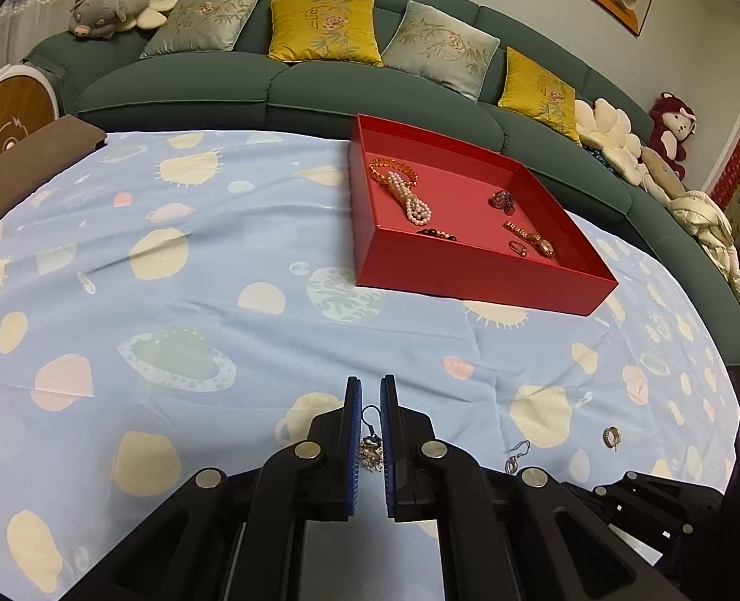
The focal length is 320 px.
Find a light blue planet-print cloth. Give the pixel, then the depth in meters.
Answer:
(215, 271), 0.195 meters

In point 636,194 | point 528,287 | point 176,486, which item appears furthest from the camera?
point 636,194

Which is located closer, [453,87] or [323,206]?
[323,206]

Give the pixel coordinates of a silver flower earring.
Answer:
[370,453]

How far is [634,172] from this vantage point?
3.713 feet

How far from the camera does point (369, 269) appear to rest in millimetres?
203

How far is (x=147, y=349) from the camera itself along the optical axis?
14.6cm

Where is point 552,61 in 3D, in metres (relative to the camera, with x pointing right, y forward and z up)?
(0.913, 1.093, 1.219)

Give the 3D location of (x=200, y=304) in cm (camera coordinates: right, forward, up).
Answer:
(-10.2, 17.5, -0.2)

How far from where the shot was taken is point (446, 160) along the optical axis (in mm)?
384

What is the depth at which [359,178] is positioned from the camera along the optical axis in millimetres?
248

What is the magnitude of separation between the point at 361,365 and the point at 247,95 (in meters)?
0.855

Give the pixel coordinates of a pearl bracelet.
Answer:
[412,201]

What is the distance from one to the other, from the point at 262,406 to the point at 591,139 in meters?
1.592

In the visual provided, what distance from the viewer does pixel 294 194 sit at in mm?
267

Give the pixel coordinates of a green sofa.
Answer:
(278, 84)

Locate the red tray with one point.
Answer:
(480, 276)

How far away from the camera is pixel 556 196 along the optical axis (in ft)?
3.105

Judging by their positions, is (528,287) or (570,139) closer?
(528,287)

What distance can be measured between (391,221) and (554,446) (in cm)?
22.1

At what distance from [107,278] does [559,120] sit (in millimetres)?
1512

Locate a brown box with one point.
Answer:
[34, 164]

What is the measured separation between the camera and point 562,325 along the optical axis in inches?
9.73
